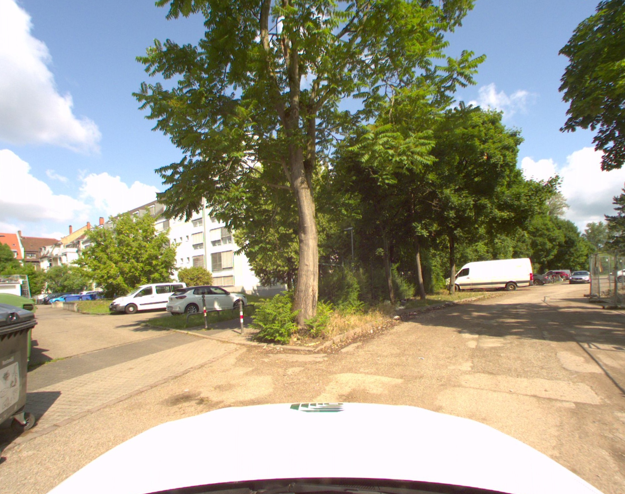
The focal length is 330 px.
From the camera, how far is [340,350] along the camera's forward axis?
6.85m

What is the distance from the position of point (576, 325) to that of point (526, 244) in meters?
45.9

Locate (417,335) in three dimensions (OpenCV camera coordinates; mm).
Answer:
(2614, 2186, 7964)

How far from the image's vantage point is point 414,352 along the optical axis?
20.5ft

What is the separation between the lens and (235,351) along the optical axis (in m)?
6.98

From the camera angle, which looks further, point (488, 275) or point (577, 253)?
point (577, 253)

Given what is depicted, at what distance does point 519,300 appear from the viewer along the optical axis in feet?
53.5

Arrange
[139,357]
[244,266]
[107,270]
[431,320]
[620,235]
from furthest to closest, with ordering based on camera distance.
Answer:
[620,235]
[244,266]
[107,270]
[431,320]
[139,357]

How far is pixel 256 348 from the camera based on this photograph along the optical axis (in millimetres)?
7192

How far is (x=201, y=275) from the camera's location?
37.5 metres

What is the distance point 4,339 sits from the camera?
9.94 feet

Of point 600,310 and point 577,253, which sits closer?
point 600,310

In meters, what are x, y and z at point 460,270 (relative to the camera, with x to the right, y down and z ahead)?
(13.08, 2.11, 28.84)

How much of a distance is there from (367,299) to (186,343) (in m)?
7.30

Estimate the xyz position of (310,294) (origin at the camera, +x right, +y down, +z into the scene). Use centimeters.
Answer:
(-7, 116, 806)

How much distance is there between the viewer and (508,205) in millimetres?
18161

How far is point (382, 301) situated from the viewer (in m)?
13.5

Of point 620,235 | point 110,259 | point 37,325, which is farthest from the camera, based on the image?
point 620,235

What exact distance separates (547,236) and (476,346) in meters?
51.1

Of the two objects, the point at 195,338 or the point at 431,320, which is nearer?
the point at 195,338

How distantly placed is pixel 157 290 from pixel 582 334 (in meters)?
22.3

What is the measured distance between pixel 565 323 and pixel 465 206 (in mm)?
8335

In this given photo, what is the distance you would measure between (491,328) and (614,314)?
4725 millimetres
